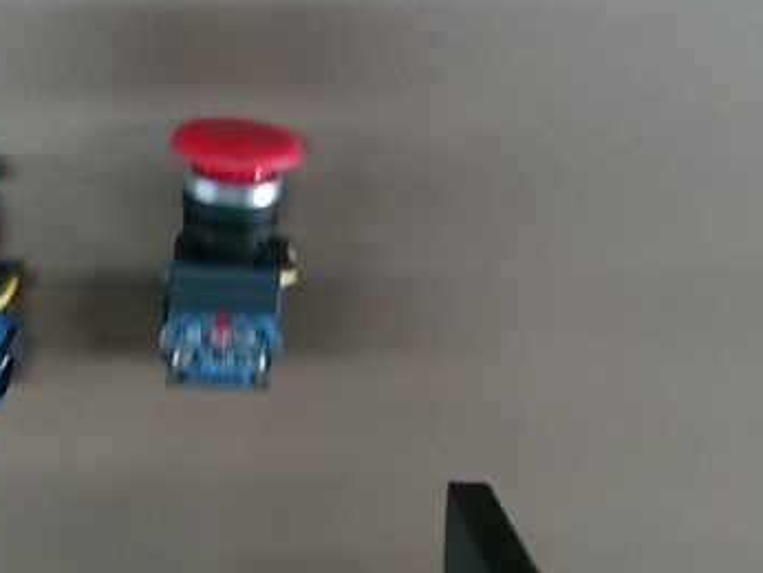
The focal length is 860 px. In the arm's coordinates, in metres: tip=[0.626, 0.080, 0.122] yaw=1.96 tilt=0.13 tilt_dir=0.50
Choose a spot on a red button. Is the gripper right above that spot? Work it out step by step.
Red button: at (237, 245)
Going straight down, the gripper lands at: (215, 316)
Offset right in the image ≈ 0.007 m
Offset up in the image ≈ 0.022 m
Image right, in the arm's axes = (cos(yaw), sin(yaw)) = (cos(1.96), sin(1.96)) = (-0.379, 0.925)
Image up, in the arm's axes = (-sin(yaw), cos(yaw)) = (-0.925, -0.379)
Move = offset right × image right + offset up × image up = 0.007 × (-0.379, 0.925) + 0.022 × (-0.925, -0.379) = (-0.023, -0.002) m
Target = tip + move = (0.626, 0.080) + (-0.023, -0.002) = (0.603, 0.078) m
Distance to move = √((-0.023)² + (-0.002)²) = 0.023 m
Lined up (within 0.02 m)? 0.023 ≥ 0.02, so no
